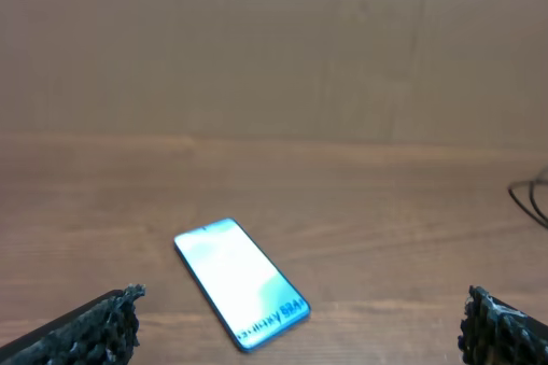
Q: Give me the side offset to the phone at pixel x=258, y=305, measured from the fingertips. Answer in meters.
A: Left 0.042 meters.
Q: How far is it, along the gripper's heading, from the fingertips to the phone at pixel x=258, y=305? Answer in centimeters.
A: Roughly 17.0 centimeters.
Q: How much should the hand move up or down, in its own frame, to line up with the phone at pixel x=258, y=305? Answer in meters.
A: Down 0.169 meters.
